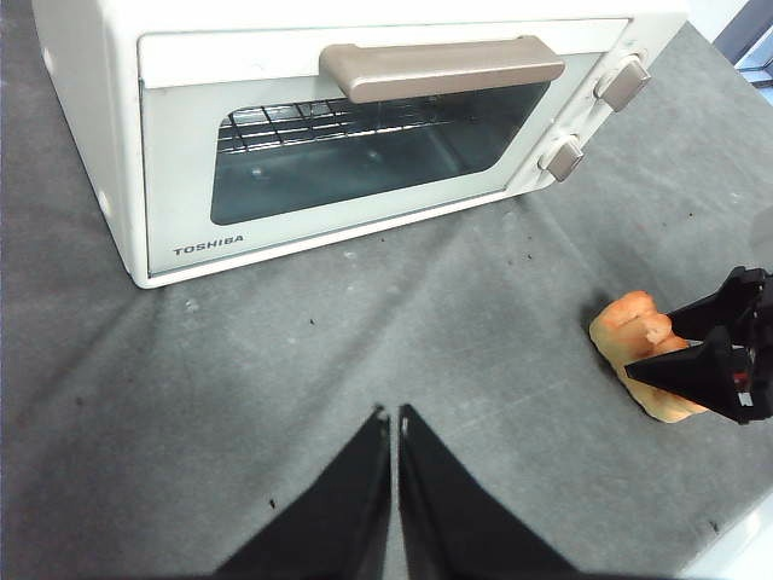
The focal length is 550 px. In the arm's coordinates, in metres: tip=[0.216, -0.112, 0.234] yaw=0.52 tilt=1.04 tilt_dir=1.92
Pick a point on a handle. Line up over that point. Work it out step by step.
Handle: pixel (382, 73)
Where the gripper would land: (284, 577)
Error right in the picture ≈ -0.005 m (measured parallel to the ground, though from here the point appears right of the landing spot)
Error up in the picture ≈ 0.155 m
Picture right, in the arm's axes = (cos(yaw), sin(yaw)) = (cos(0.52), sin(0.52)) = (0.868, 0.497)
Picture up, in the arm's axes = (-sin(yaw), cos(yaw)) = (-0.497, 0.868)
Move = error right × picture right + error up × picture up = -0.005 × (0.868, 0.497) + 0.155 × (-0.497, 0.868) = (-0.081, 0.132) m
Goal = tip + move = (0.216, -0.112) + (-0.081, 0.132) = (0.135, 0.020) m
Length of the move = √((-0.081)² + 0.132²) = 0.155 m
Lined up before the move (within 0.02 m)? 0.155 ≥ 0.02, so no
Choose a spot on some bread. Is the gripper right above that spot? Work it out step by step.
Bread: pixel (629, 332)
Where the gripper would land: (284, 577)
Error right in the picture ≈ 0.236 m
Error up in the picture ≈ 0.173 m
Picture right, in the arm's axes = (cos(yaw), sin(yaw)) = (cos(0.52), sin(0.52)) = (0.868, 0.497)
Picture up, in the arm's axes = (-sin(yaw), cos(yaw)) = (-0.497, 0.868)
Move = error right × picture right + error up × picture up = 0.236 × (0.868, 0.497) + 0.173 × (-0.497, 0.868) = (0.119, 0.267) m
Goal = tip + move = (0.216, -0.112) + (0.119, 0.267) = (0.335, 0.155) m
Length of the move = √(0.119² + 0.267²) = 0.292 m
Lined up (within 0.02 m)? 0.292 ≥ 0.02, so no
